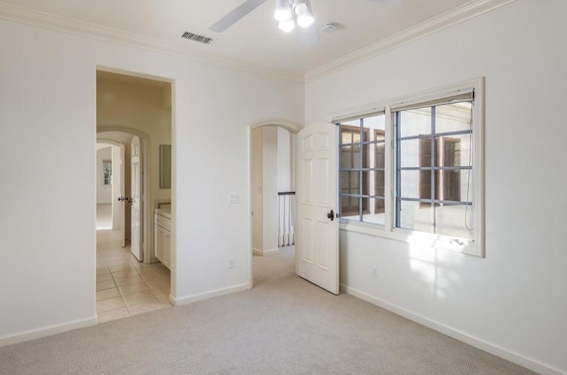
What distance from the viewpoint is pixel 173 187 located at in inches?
144

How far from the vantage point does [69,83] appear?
3.01 m

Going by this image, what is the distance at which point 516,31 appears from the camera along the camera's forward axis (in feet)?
8.62

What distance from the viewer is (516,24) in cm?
263

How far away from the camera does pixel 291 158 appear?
22.3ft

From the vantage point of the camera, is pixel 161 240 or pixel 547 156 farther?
pixel 161 240

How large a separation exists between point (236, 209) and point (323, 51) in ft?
6.68

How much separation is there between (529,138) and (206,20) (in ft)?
8.94

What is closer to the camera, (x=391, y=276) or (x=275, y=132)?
(x=391, y=276)

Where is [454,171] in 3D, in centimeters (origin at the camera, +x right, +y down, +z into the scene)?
(153, -14, 313)

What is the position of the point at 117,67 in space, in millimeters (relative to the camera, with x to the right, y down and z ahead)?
(-1609, -1156, 3276)

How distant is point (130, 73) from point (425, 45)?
285 centimetres

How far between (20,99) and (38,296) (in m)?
1.68

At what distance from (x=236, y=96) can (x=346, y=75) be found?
1310 millimetres

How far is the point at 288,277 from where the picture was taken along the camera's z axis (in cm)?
469

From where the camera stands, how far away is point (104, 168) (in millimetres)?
15495

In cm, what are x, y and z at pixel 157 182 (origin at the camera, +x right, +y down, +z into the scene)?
(-201, -8, 538)

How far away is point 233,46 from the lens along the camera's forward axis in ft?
11.7

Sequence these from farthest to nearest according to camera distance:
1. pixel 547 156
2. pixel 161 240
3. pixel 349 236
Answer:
1. pixel 161 240
2. pixel 349 236
3. pixel 547 156

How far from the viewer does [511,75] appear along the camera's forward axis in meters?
2.65

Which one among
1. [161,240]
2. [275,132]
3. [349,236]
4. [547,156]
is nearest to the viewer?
[547,156]

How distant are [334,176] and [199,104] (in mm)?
1747

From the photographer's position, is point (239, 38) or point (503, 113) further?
point (239, 38)
